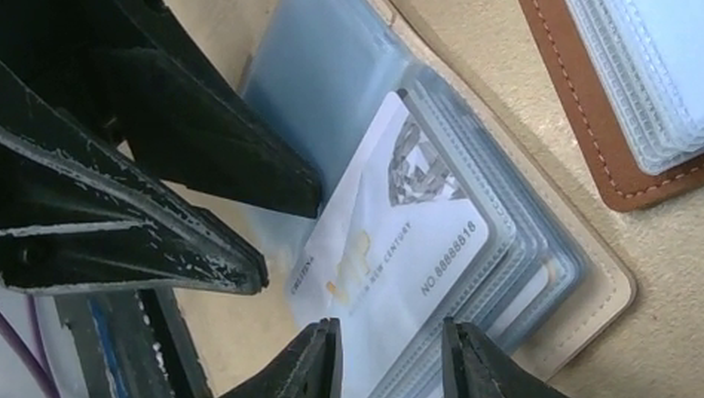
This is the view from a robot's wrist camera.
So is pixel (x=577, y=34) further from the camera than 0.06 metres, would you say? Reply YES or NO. YES.
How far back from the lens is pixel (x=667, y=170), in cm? 12.4 centimetres.
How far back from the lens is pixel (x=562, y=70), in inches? 5.5 inches.
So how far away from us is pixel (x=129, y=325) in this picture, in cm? 38.0 centimetres.
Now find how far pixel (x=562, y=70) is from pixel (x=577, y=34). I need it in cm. 0.8 centimetres.
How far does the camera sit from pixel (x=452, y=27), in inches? 6.9 inches.
